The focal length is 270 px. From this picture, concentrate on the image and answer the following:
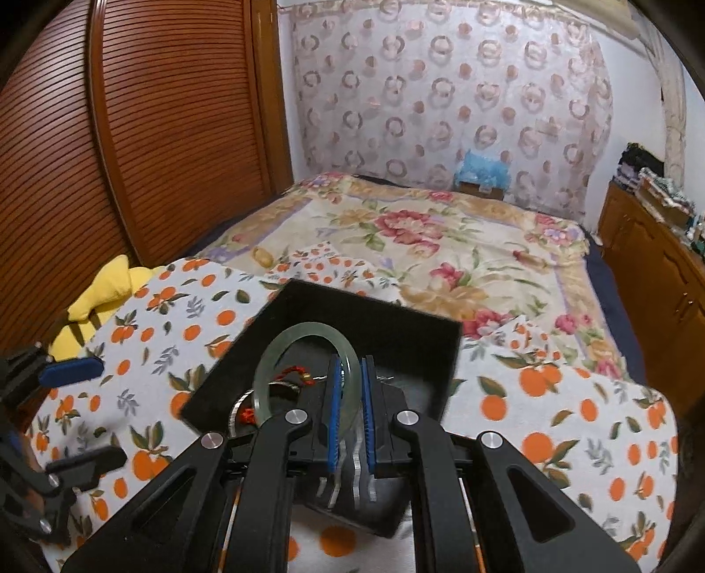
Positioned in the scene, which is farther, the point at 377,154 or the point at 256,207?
the point at 377,154

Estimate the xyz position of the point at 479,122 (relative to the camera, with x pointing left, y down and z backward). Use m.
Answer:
(-0.843, -1.153, -1.370)

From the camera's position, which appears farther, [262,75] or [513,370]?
[262,75]

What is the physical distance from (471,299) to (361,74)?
1755 millimetres

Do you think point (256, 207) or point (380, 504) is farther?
point (256, 207)

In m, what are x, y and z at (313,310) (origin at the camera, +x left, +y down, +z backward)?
(0.028, 0.009, -0.200)

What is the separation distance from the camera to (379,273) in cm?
67.6

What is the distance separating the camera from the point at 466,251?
822 millimetres

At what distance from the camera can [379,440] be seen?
73mm

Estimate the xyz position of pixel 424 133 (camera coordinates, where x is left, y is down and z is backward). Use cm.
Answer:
(-50.2, -112.2, -156.8)

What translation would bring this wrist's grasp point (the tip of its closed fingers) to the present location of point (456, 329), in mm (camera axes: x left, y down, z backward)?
(-63, -17, -27)

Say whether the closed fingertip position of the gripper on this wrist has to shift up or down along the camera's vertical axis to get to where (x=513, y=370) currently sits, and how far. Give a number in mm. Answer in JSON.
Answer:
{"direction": "down", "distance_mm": 22}

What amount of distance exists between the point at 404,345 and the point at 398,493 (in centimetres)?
9.9

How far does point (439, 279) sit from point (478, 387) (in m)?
0.559

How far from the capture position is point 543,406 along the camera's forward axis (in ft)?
0.516

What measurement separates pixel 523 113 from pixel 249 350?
197.2 centimetres

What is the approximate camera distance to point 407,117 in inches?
60.36

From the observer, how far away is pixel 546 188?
138.3 centimetres

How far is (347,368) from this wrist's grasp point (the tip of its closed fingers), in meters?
0.007

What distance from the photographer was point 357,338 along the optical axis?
0.196 m

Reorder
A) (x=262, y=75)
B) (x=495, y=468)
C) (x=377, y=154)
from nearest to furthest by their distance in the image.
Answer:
(x=495, y=468)
(x=262, y=75)
(x=377, y=154)

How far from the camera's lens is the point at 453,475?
0.054 m

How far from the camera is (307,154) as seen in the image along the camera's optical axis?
199.0 cm

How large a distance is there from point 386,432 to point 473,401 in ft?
0.423

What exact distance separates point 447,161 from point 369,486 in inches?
77.11

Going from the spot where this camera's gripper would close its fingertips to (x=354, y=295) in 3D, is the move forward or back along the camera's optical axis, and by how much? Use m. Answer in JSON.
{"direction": "forward", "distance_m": 0.049}

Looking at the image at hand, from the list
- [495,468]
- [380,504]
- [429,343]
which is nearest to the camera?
[495,468]
